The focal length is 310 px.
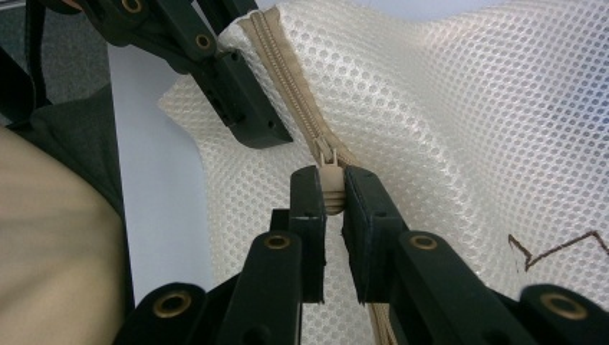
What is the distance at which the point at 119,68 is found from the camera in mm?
179

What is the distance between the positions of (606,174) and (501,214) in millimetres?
52

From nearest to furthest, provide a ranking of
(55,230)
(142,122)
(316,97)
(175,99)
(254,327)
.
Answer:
(254,327)
(316,97)
(175,99)
(142,122)
(55,230)

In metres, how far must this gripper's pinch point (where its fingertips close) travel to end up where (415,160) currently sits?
0.034

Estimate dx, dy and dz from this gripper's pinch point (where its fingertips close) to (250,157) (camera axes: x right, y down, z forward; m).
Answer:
(-0.035, -0.014, 0.039)

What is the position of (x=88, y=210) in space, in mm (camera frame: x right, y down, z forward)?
(-157, 28, 226)

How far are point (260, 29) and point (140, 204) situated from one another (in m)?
0.104

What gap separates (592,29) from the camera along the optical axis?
162mm

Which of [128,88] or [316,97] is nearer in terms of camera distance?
[316,97]

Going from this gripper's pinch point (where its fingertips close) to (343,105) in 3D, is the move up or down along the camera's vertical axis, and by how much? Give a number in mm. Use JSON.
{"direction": "up", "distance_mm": 31}

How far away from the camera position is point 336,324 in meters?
0.108

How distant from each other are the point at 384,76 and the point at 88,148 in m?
0.243

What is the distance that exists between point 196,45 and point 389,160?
82 millimetres

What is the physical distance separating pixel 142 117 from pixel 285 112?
97 mm

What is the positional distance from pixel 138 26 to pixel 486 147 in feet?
0.541

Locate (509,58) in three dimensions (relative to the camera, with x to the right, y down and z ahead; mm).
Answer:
(110, -61, 166)

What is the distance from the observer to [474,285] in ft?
0.178

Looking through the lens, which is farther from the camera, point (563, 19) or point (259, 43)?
point (563, 19)

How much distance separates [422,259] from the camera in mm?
61

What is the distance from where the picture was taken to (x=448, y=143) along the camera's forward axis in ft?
0.408

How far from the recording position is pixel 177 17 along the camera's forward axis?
0.111m

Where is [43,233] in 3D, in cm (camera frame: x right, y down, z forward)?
(-16.7, 4.0, 19.9)

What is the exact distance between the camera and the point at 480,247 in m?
0.104

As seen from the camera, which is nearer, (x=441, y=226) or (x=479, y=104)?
(x=441, y=226)

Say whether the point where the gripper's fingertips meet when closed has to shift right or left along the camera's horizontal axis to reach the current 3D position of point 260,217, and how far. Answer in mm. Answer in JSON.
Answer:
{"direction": "left", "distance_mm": 28}

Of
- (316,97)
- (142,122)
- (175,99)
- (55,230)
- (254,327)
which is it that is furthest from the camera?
(55,230)

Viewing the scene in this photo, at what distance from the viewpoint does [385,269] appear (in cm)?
7.4
